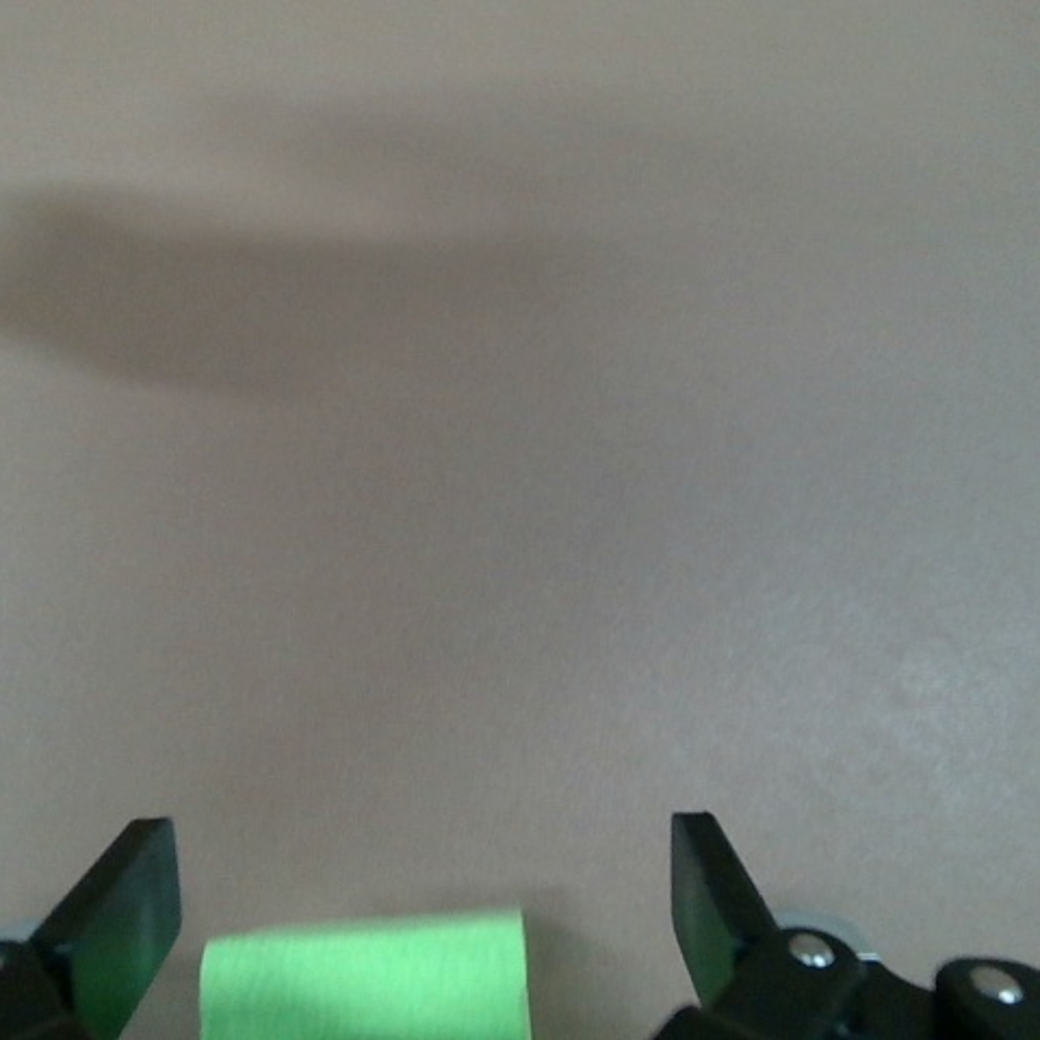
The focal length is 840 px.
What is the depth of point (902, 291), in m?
0.268
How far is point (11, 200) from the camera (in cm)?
29.4
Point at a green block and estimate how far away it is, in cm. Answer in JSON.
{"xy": [412, 976], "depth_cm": 14.0}
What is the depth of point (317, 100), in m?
0.309
